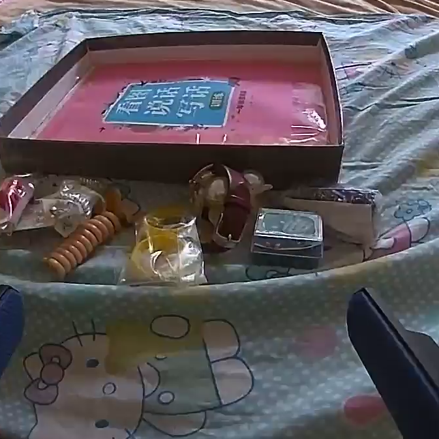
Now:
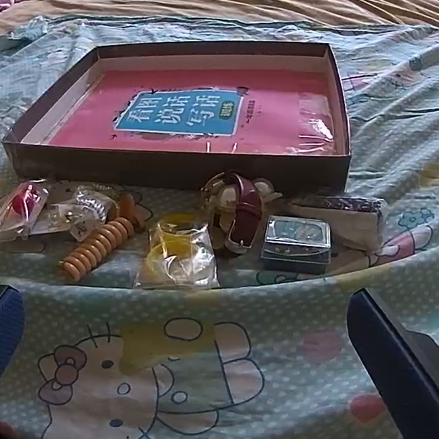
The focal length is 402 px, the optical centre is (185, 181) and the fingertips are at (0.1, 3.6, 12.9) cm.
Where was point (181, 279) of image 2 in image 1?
[167, 275]
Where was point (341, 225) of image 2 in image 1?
[333, 217]
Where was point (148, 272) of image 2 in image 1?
[133, 268]
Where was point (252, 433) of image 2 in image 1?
[242, 435]
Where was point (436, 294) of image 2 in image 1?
[434, 289]
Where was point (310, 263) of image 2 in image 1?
[301, 257]
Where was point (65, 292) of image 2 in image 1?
[50, 289]
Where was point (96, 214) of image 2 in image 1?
[80, 208]
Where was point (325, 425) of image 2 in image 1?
[319, 427]
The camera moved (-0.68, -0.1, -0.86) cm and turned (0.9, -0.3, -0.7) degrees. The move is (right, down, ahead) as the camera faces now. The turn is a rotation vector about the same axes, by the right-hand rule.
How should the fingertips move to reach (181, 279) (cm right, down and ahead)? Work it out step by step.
In image 1: (167, 275)
Lens distortion: small
Corrected for the turn = (167, 275) rotated by (-0.9, 0.3, 0.7) degrees = (168, 281)
Parallax in x = 168 - 181 = -13 px
Pixels from centre = 168 - 185 = -17 px
Depth = (focal length * move right - pixels from centre * move ahead) / parallax = (402 * (-0.68) - (-17) * (-0.86)) / (-13) = (-273.36 - 14.62) / (-13) = -287.98 / (-13) = 22.2 cm
Right of the camera ~ -0.2 cm
Down from the camera ~ 5.6 cm
From the fingertips = (right, down, depth) - fingertips = (-0.2, 5.6, 22.2) - (0.1, 3.6, 12.9) = (-0.3, 2.0, 9.3) cm
Would the fingertips close on that exact spot? no
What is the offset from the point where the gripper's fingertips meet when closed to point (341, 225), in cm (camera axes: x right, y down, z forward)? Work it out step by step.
In image 1: (333, 217)
Lens distortion: too large to triangulate
Estimated depth ~ 25.4 cm
Right of the camera ~ 10.5 cm
Down from the camera ~ 3.0 cm
From the fingertips = (right, down, depth) - fingertips = (10.5, 3.0, 25.4) - (0.1, 3.6, 12.9) = (10.4, -0.6, 12.5) cm
Would the fingertips close on that exact spot? no
